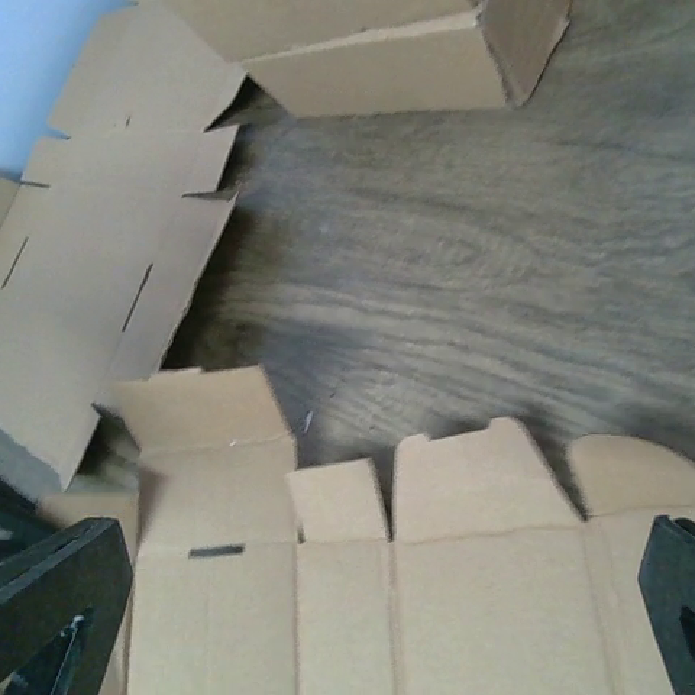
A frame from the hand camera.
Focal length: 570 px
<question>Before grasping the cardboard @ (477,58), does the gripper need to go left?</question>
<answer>no</answer>
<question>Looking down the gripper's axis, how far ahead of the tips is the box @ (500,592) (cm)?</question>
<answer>10.0</answer>
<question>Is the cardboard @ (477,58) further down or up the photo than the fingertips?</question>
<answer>up</answer>
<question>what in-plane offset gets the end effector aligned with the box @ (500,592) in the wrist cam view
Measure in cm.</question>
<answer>right by 4.9, down by 12.2</answer>
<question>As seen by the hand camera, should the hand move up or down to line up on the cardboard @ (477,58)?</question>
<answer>up</answer>
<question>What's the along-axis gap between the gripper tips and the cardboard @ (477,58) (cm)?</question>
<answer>24.6</answer>
